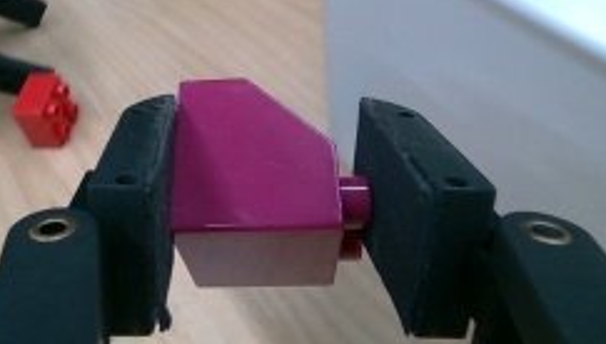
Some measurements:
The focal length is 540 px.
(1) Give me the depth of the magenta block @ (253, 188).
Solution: 3.8 in
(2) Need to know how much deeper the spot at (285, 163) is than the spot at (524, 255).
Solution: 1.2 in
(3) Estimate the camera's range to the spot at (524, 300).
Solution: 2.6 in
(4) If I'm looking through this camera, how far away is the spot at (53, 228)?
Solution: 2.7 in
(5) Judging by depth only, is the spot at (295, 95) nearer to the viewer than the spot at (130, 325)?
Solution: no
